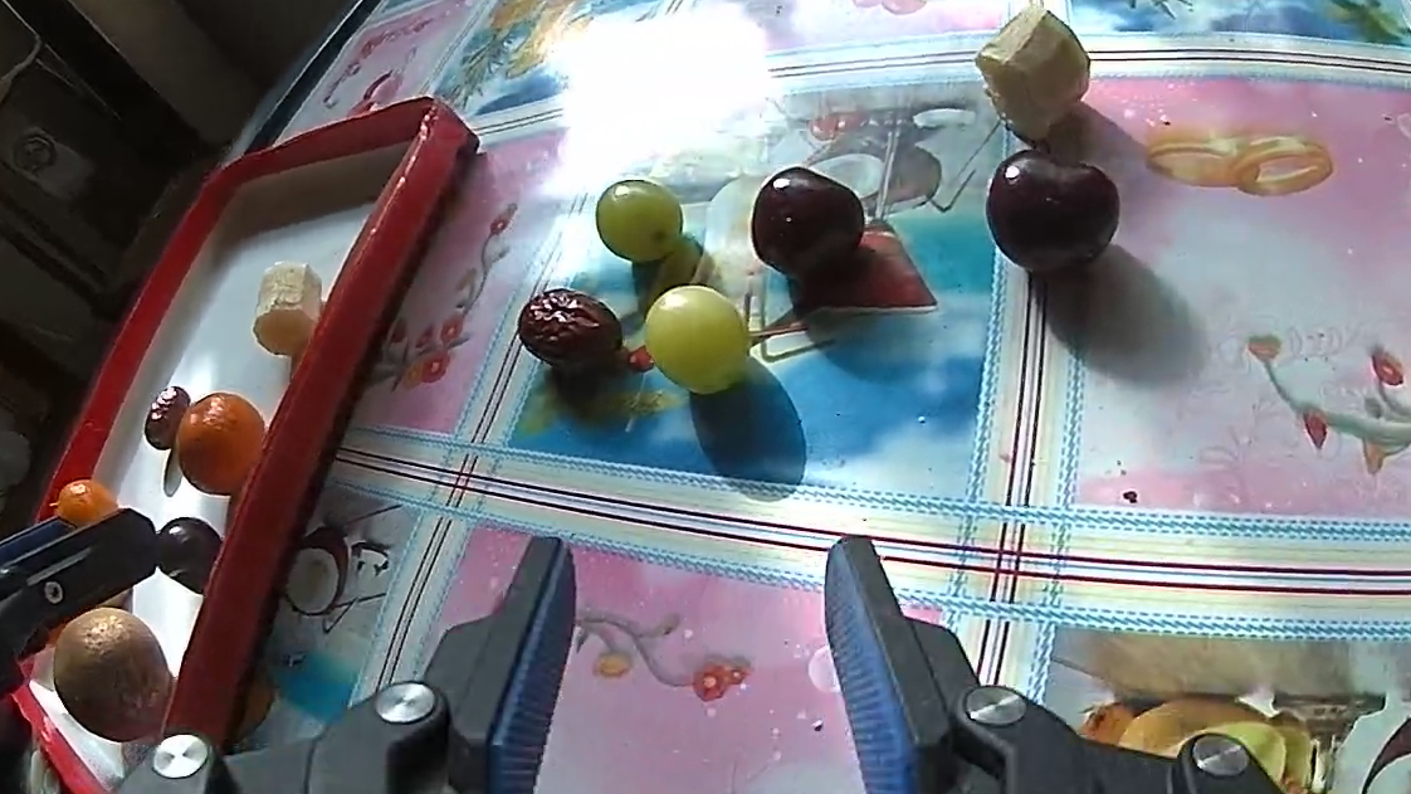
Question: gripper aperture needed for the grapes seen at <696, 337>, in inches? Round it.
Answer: About 1 inch

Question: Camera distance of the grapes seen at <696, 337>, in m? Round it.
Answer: About 0.18 meters

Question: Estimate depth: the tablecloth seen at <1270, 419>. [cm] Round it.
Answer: About 13 centimeters

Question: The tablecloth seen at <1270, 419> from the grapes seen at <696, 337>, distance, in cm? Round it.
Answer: About 13 centimeters

